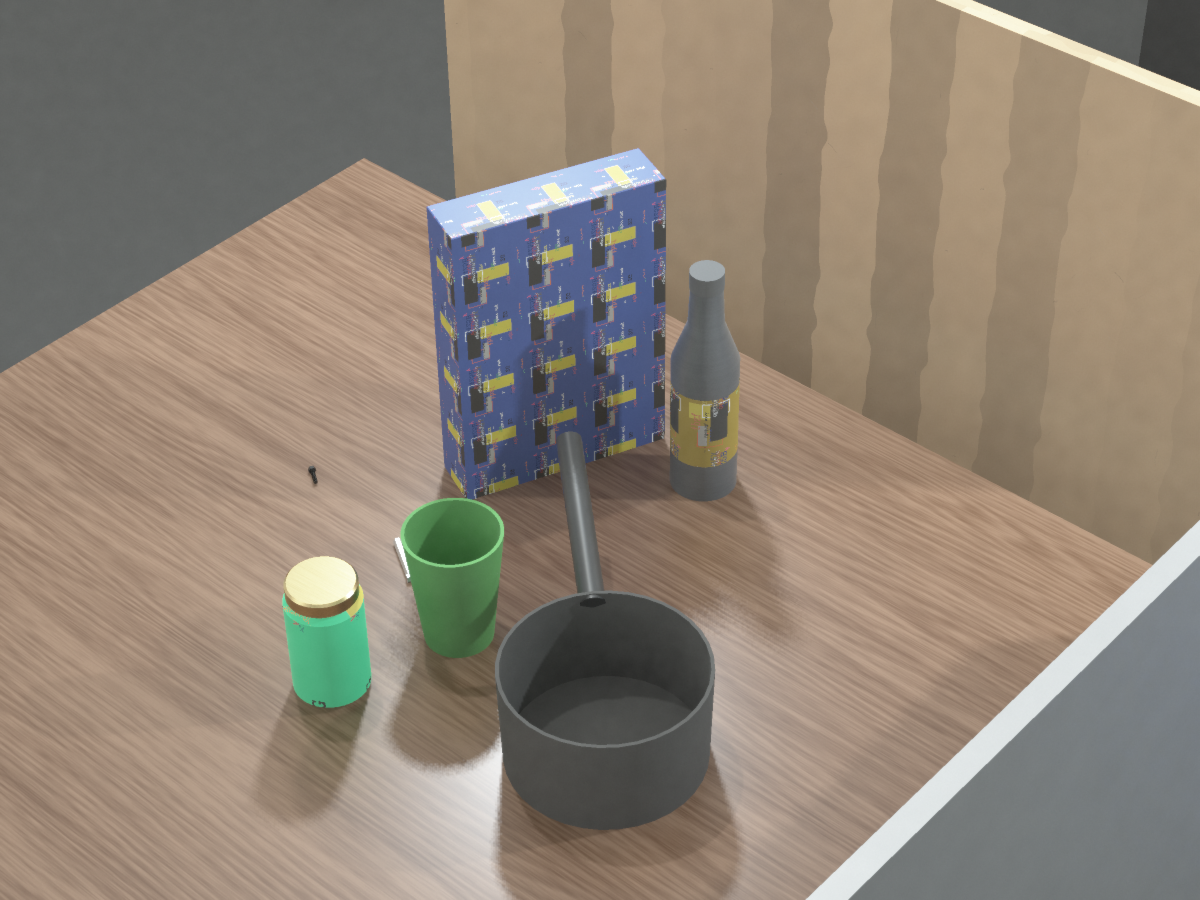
the depth at the bottle located at (704, 393) (metres)?
2.12
Checking: how far is the jar located at (326, 632) from my camera right now (metres)?
1.95
How far apart, point to point, are the pot located at (603, 691) and the box located at (550, 319) (metres)?
0.33
How far back from the lens is the box located at (550, 319) (metres)?
2.12
please estimate depth for the spot at (554, 749)
Answer in metres.
1.86
Determine the distance from the jar located at (326, 632) to the bottle located at (704, 393). Answer in metres.
0.40
Say whether the pot located at (603, 691) is located less than 3 m from the camera that shot this. (yes/no)
yes
The spot at (284, 441) — depth (metres)?
2.27
